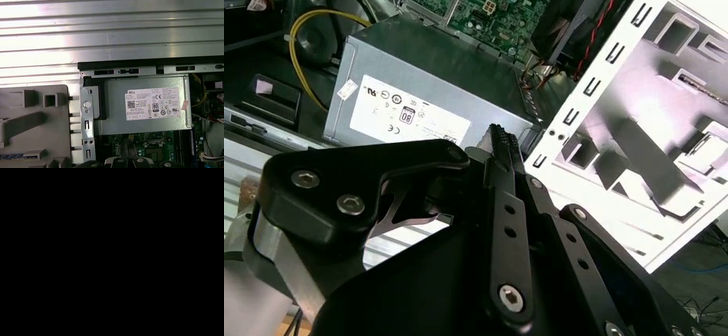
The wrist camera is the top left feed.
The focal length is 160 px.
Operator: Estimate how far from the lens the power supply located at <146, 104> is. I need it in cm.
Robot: roughly 22.2cm
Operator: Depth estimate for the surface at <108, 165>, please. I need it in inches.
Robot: roughly 4.1in
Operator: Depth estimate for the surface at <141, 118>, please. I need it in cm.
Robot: roughly 22.2cm
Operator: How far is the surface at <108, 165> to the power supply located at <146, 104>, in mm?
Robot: roughly 131mm
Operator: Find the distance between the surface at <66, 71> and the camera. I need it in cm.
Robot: roughly 38.8cm
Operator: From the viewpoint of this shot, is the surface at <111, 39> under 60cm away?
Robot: yes
